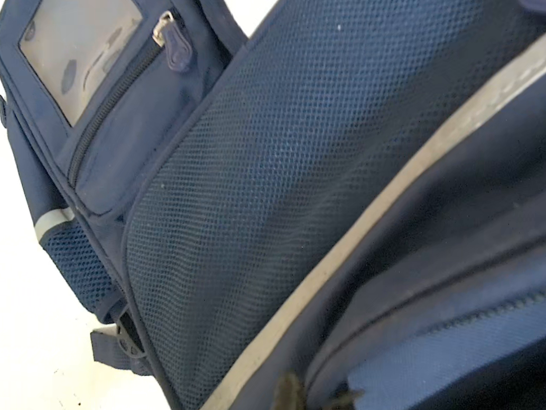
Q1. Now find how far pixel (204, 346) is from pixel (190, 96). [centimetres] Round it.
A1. About 10 cm apart.

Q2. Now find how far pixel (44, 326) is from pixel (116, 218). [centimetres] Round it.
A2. About 24 cm apart.

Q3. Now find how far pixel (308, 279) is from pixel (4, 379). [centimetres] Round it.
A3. About 43 cm apart.

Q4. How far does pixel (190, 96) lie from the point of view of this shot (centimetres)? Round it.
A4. Depth: 16 cm.

